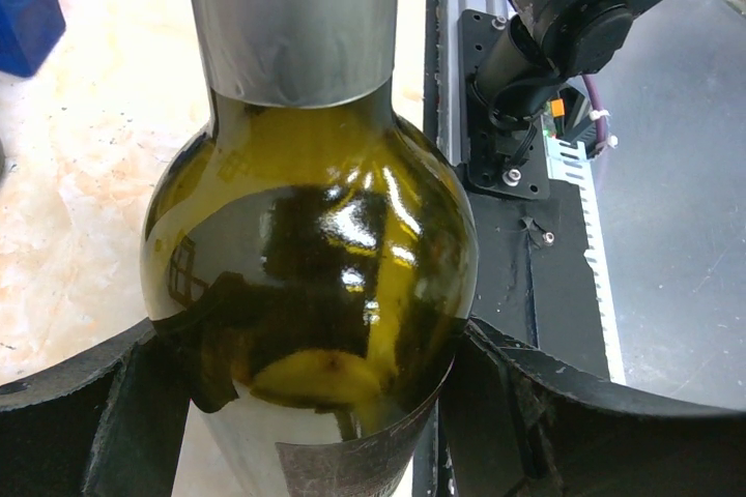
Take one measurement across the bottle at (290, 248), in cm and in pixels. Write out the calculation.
Actual span ≈ 7.2 cm
Opposite edges: (141, 248), (477, 248)
Span in pixels = 477 - 141 = 336 px
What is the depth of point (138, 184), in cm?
29.2
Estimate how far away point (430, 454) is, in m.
0.267
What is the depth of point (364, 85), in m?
0.069
